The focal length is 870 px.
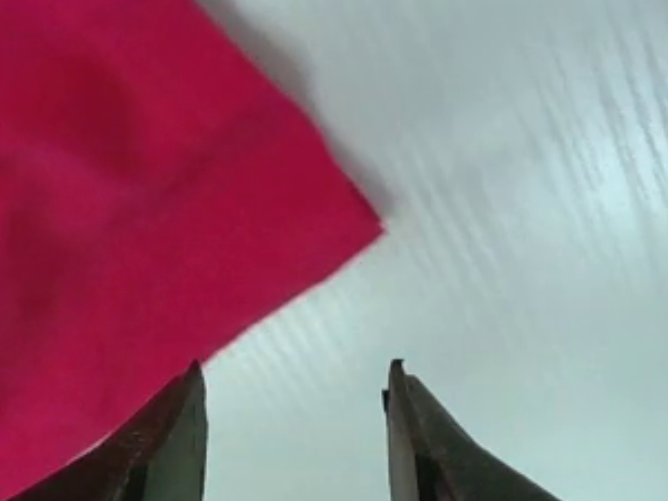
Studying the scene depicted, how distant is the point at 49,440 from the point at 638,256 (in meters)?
0.159

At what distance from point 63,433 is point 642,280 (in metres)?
0.154

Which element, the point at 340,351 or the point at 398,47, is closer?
the point at 398,47

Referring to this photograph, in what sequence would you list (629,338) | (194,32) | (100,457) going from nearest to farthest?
1. (100,457)
2. (194,32)
3. (629,338)

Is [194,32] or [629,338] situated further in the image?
[629,338]

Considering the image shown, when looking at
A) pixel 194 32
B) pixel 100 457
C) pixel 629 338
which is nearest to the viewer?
pixel 100 457

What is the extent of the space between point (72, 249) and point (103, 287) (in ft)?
0.039

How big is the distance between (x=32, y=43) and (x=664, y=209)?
0.146m

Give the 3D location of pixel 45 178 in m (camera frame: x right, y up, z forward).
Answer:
(-0.066, 0.016, 0.200)

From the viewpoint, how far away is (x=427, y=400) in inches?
5.15

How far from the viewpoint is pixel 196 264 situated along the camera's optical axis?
21.0cm

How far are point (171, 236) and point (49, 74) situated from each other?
46 millimetres

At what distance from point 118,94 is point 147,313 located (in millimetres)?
55

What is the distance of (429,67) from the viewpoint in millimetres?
194

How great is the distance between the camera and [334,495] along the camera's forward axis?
0.775 feet

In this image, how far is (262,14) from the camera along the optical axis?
0.193 metres

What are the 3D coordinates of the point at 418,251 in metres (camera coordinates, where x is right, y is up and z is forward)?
(0.020, 0.000, 0.210)

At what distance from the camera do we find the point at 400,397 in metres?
0.133

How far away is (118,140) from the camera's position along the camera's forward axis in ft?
0.632

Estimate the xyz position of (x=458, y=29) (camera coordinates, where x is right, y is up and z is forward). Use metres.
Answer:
(0.027, 0.048, 0.191)

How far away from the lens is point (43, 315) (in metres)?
0.219

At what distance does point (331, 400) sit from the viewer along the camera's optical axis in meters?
0.226

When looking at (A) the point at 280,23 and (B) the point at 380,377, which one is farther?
(B) the point at 380,377
